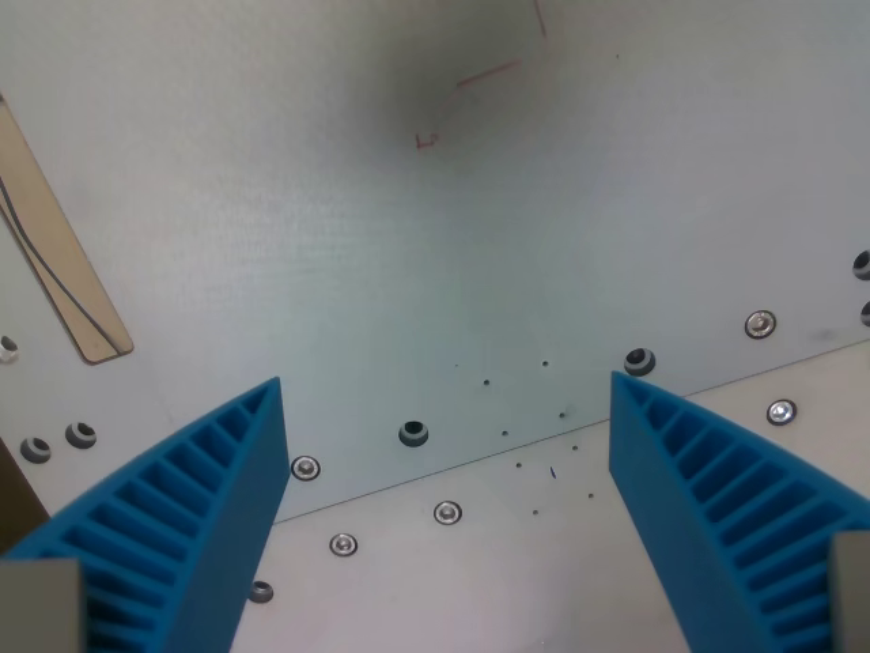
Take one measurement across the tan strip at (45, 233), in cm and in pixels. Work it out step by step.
True span ≈ 2.4 cm
Endpoints: (21, 247), (68, 222)
Span in the image = √((68 − 21)² + (247 − 222)²) = 53 px
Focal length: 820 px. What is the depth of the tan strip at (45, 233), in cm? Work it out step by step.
Depth = focal length × true span / span in the image = 820 × 2.4 / 53 = 37.1 cm
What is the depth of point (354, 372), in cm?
39.4
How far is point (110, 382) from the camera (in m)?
0.392
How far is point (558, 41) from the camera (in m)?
0.335
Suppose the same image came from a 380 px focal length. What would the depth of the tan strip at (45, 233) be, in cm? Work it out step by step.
Depth = focal length × true span / span in the image = 380 × 2.4 / 53 = 17.2 cm
